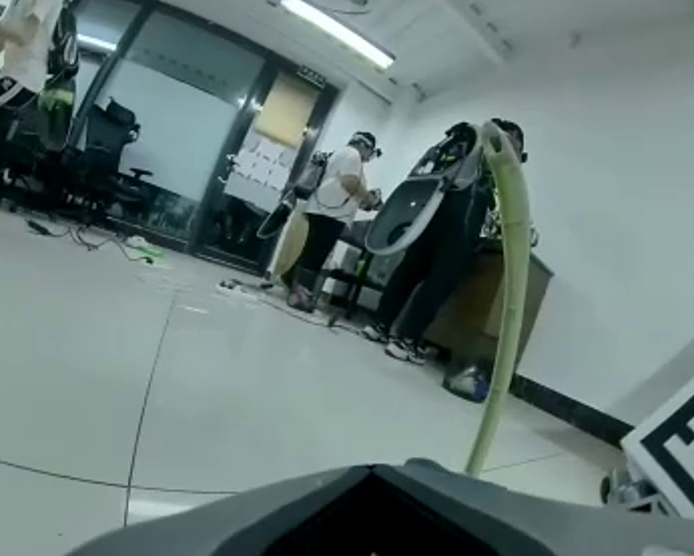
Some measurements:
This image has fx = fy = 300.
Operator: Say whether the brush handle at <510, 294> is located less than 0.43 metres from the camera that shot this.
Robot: Yes
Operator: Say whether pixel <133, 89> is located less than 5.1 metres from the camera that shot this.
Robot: Yes
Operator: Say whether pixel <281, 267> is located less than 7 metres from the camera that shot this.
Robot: Yes
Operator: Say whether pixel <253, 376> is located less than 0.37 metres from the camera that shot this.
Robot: No
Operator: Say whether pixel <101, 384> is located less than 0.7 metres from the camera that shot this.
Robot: Yes
